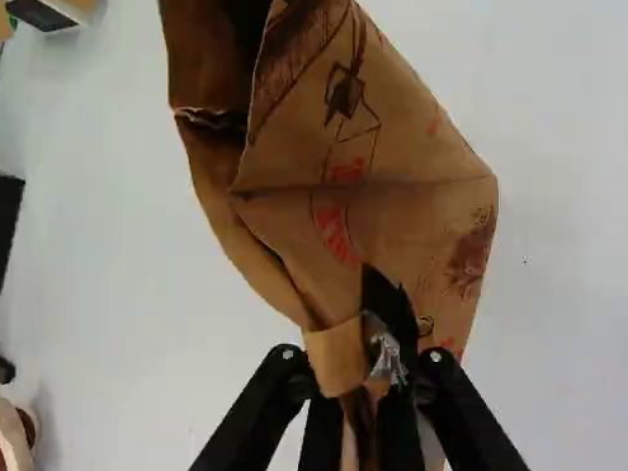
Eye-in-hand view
Let me know the depth of the spot at column 524, row 51. Report lengths in cm.
=> 61.2 cm.
Give me the range from the camera to the spot at column 189, row 318. Report lengths in cm.
=> 99.3 cm.
Is the distance from the camera to the spot at column 29, row 56 smaller than the distance from the camera to the spot at column 75, row 232? True or false?
=> False.
